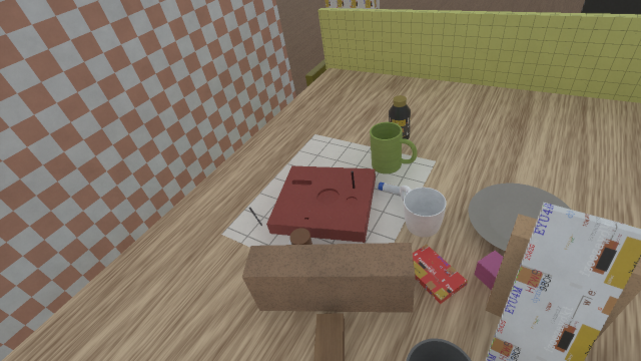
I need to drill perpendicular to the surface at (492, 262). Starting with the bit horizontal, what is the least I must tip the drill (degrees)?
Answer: 90
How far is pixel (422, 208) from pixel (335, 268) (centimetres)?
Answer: 25.6
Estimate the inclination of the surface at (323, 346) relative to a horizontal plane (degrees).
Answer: 0
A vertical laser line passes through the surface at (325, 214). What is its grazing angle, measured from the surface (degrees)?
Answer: 90
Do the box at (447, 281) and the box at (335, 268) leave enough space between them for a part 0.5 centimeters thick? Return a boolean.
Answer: True
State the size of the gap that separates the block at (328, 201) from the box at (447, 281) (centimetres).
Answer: 7.7
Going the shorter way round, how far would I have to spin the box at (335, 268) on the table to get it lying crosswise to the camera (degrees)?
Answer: 5
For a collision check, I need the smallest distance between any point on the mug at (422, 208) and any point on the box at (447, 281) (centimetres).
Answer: 2.1
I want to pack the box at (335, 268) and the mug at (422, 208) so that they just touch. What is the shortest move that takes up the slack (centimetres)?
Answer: 8.7
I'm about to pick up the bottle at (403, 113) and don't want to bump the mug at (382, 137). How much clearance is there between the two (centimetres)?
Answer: 5.4
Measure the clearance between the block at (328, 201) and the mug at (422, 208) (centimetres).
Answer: 5.5
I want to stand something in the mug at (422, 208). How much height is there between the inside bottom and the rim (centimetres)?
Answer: 6.0
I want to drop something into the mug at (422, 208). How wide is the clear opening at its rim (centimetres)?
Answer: 6.8
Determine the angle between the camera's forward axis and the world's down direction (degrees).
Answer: 49
